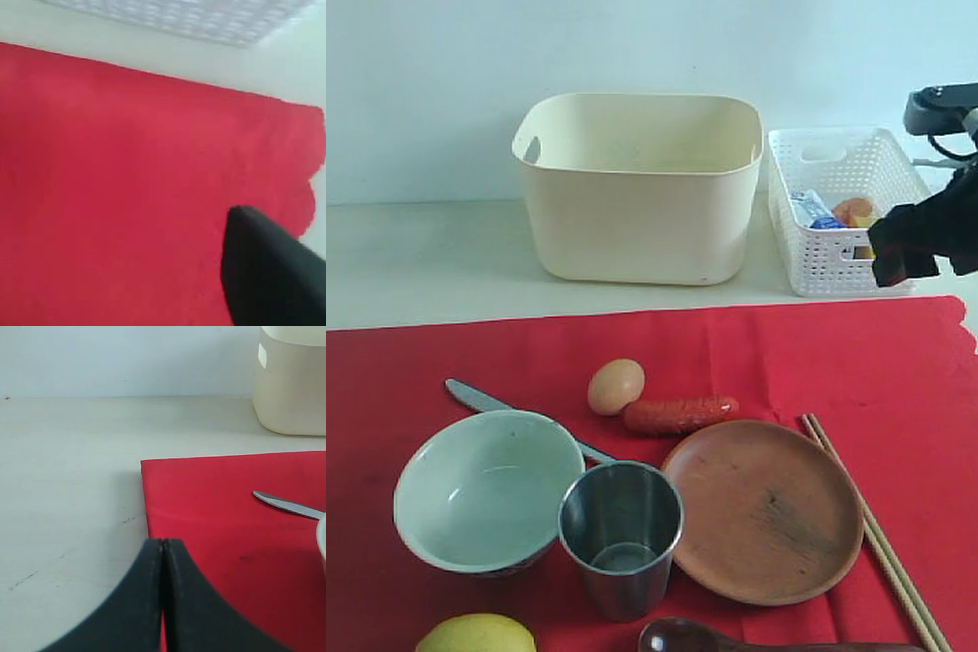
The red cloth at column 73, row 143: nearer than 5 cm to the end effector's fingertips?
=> no
